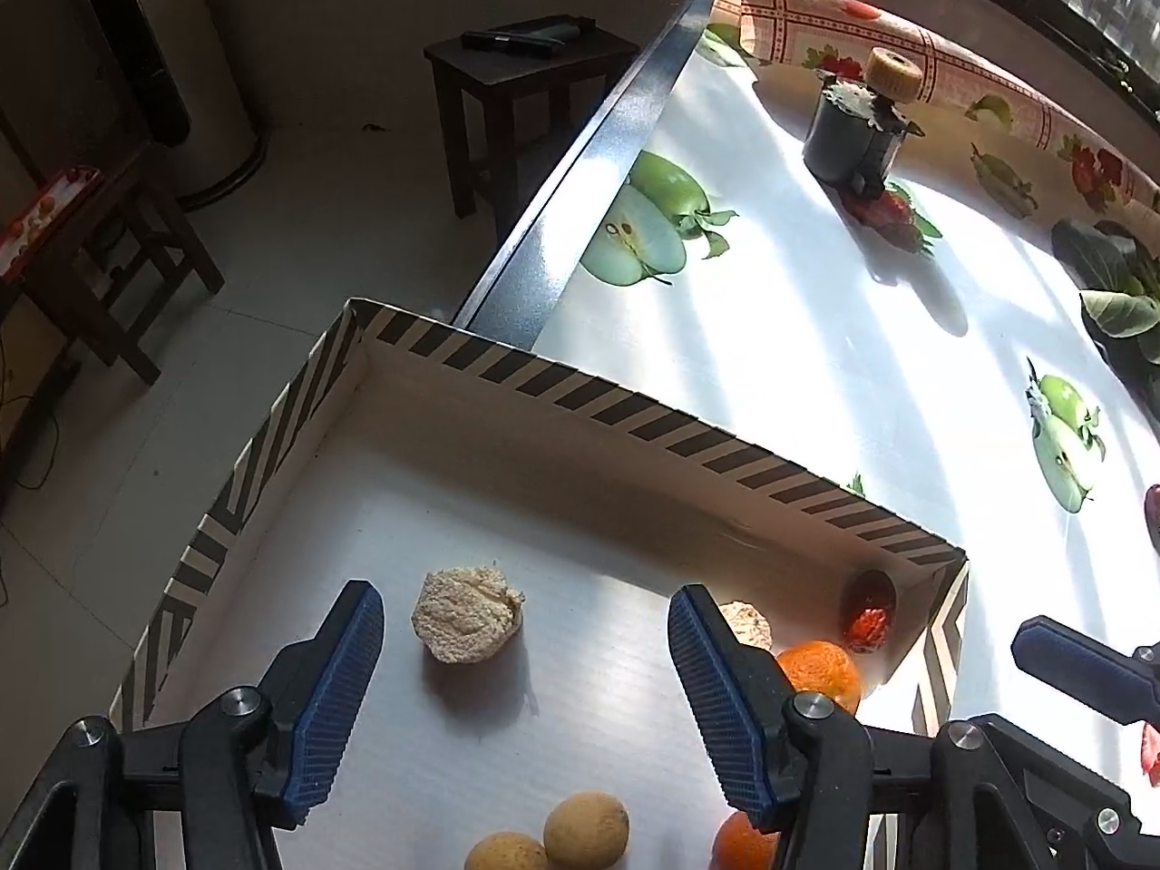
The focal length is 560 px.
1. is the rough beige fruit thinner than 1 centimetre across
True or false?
False
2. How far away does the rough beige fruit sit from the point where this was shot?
It's roughly 14.9 centimetres from the lens.
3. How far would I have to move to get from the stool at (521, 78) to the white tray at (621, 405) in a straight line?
Estimated: 93.7 centimetres.
